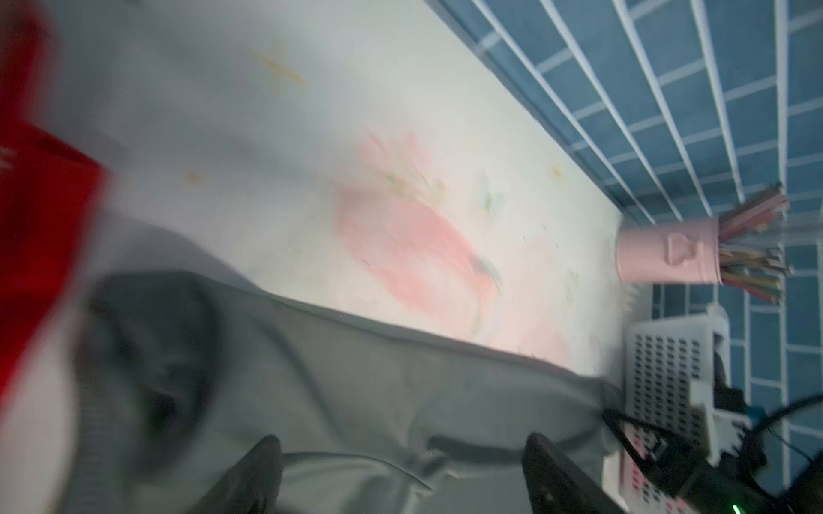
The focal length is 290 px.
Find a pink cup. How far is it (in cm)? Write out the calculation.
Pixel: (664, 254)
Opposite edges: (666, 225), (668, 282)
Size in pixels = √((668 − 666)² + (282 − 225)²) = 57 px
Physical size ≈ 8.3 cm
Depth = focal length × physical size / size in pixels = 290 × 8.3 / 57 = 42.2 cm
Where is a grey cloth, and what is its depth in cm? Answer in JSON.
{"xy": [401, 414], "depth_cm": 21.1}
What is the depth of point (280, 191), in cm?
16.2
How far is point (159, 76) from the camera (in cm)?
13.1
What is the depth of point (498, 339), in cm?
28.7
